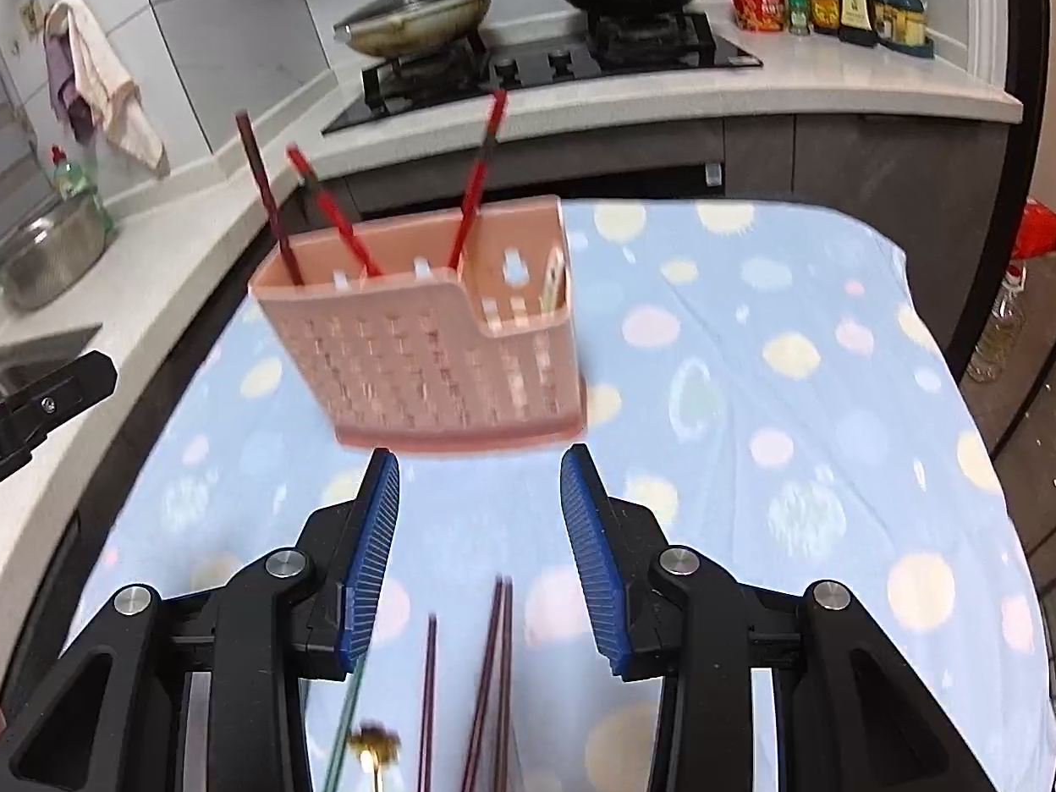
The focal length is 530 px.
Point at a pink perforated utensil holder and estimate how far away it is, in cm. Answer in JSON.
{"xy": [420, 359], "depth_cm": 29.7}
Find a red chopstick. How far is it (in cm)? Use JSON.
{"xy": [321, 195], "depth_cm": 30.9}
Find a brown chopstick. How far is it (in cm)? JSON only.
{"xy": [490, 646], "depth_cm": 24.5}
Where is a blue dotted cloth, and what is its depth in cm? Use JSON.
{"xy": [777, 401], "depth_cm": 31.3}
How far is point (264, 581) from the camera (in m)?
0.071
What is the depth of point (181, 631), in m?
0.064
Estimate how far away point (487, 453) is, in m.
0.344
